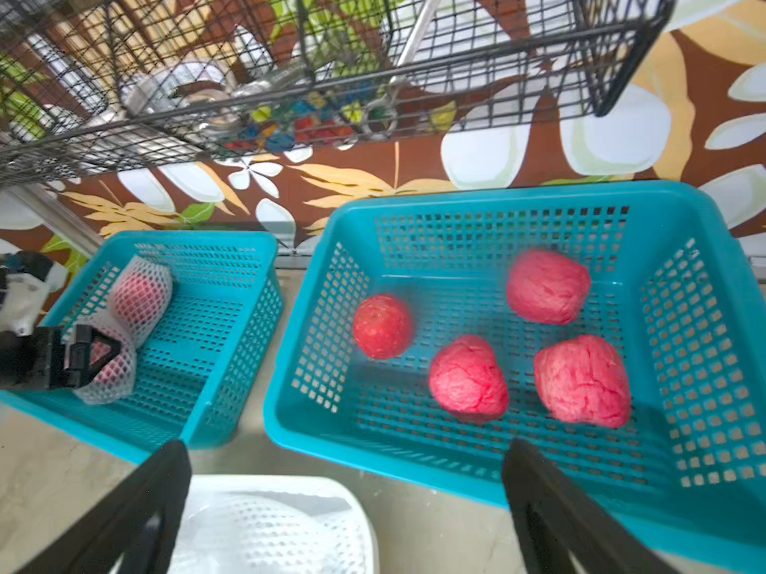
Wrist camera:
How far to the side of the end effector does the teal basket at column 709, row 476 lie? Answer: About 249 millimeters to the right, I think.
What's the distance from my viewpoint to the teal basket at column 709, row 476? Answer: The teal basket at column 709, row 476 sits about 238 millimeters away.
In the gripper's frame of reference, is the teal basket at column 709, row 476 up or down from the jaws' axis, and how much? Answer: The teal basket at column 709, row 476 is 140 millimeters down.
